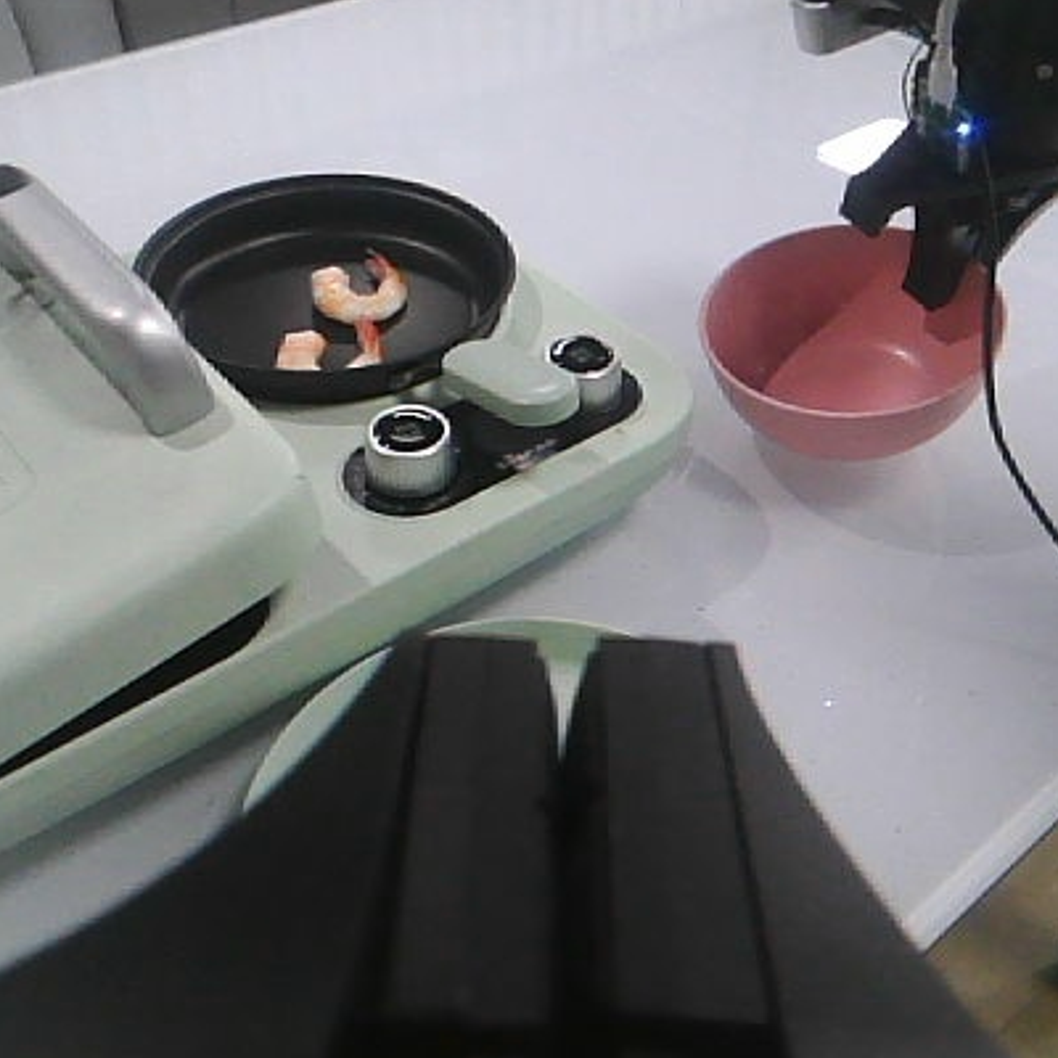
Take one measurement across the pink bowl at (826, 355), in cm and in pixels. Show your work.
Physical span ≈ 13.0 cm
Edge pixels: (703, 335), (980, 349)
Span in pixels = √((980 - 703)² + (349 - 335)²) = 277 px
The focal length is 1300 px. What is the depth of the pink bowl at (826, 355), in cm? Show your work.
Distance from the camera = focal length · physical span / span in pixels = 1300 · 13.0 / 277 = 61.0 cm
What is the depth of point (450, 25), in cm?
101.9
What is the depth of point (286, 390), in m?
0.525
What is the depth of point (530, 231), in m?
0.770
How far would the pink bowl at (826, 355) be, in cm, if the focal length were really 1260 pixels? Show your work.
Distance from the camera = focal length · physical span / span in pixels = 1260 · 13.0 / 277 = 59.1 cm
